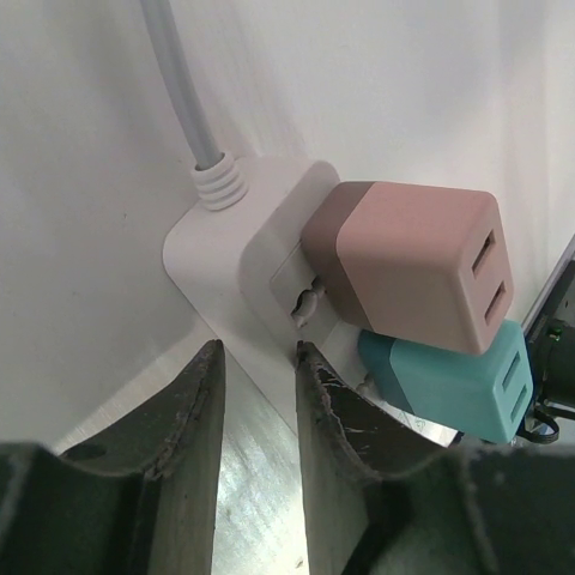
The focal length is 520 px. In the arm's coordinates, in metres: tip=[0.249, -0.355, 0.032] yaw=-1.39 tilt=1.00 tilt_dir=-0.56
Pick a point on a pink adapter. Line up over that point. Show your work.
Pink adapter: pixel (401, 240)
Where the gripper would land: (259, 350)
Gap right in the image ≈ 0.008 m
Gap up in the image ≈ 0.034 m
Image right, in the arm's axes = (cos(yaw), sin(yaw)) = (cos(-1.39), sin(-1.39)) = (0.180, -0.984)
Image up, in the arm's axes = (-sin(yaw), cos(yaw)) = (0.984, 0.180)
Move = gap right × image right + gap up × image up = 0.008 × (0.180, -0.984) + 0.034 × (0.984, 0.180) = (0.035, -0.002) m
Target = tip + move = (0.249, -0.355) + (0.035, -0.002) = (0.284, -0.357) m
Distance to move = √(0.035² + (-0.002)²) = 0.035 m
Lined up to begin with (within 0.02 m)? 0.035 ≥ 0.02, so no
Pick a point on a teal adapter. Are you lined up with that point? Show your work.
Teal adapter: pixel (461, 389)
Where the gripper would land: (259, 350)
Gap right in the image ≈ 0.039 m
Gap up in the image ≈ -0.012 m
Image right, in the arm's axes = (cos(yaw), sin(yaw)) = (cos(-1.39), sin(-1.39)) = (0.180, -0.984)
Image up, in the arm's axes = (-sin(yaw), cos(yaw)) = (0.984, 0.180)
Move = gap right × image right + gap up × image up = 0.039 × (0.180, -0.984) + (-0.012) × (0.984, 0.180) = (-0.005, -0.041) m
Target = tip + move = (0.249, -0.355) + (-0.005, -0.041) = (0.244, -0.396) m
Distance to move = √((-0.005)² + (-0.041)²) = 0.041 m
Lined up (within 0.02 m)? 0.041 ≥ 0.02, so no
